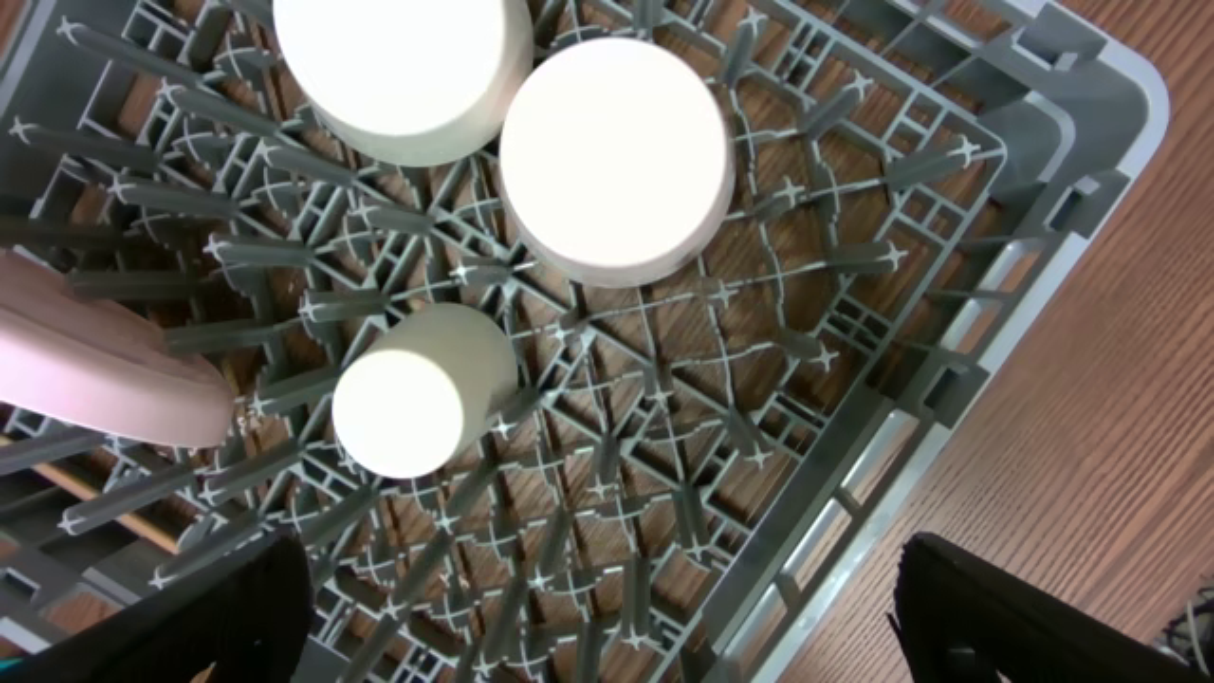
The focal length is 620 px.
the white cup at pixel (423,387) est. width	5.9 cm
